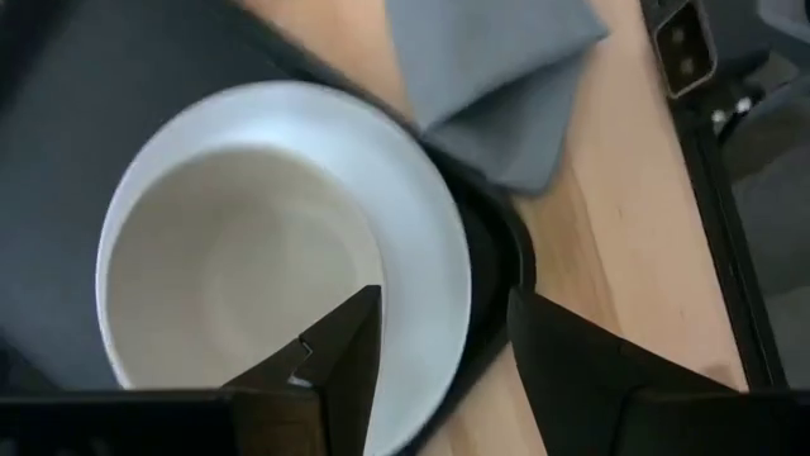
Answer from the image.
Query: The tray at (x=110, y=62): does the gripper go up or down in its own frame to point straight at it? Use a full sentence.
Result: For pointing at the tray at (x=110, y=62), the required vertical shift in the gripper frame is up.
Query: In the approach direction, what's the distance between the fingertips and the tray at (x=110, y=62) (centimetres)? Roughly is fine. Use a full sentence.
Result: For the fingertips to be even with the tray at (x=110, y=62), the arm must advance 28 cm.
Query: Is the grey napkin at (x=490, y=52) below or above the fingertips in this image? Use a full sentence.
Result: In the image, the grey napkin at (x=490, y=52) is above the fingertips.
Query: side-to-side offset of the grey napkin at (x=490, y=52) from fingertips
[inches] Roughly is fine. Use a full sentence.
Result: Lining my fingers up with the grey napkin at (x=490, y=52) takes a sideways move of 2 in to the right.
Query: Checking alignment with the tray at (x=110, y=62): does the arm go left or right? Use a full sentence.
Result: To center on the tray at (x=110, y=62), the arm must translate left.
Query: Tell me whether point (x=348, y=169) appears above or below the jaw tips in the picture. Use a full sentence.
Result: In the picture, point (x=348, y=169) is above the jaw tips.
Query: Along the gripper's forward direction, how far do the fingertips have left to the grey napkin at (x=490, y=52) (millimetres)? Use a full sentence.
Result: For the fingertips to be even with the grey napkin at (x=490, y=52), the arm must advance 205 mm.
